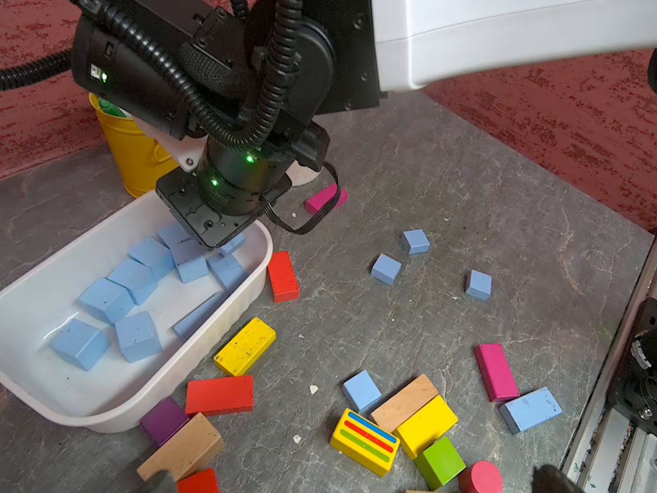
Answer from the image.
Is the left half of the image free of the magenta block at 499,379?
yes
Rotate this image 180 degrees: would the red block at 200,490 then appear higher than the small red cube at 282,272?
yes
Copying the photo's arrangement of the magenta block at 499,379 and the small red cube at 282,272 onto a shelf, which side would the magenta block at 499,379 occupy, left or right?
right
